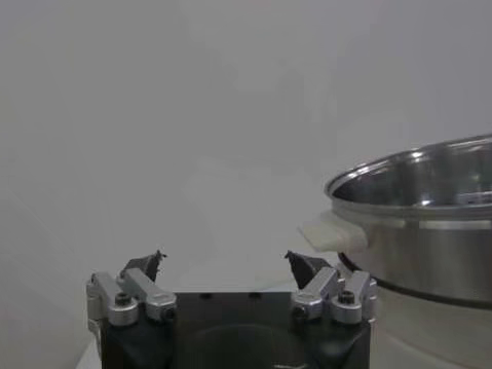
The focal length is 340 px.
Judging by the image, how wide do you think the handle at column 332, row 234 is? About 6.3 centimetres
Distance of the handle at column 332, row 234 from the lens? About 31.7 centimetres
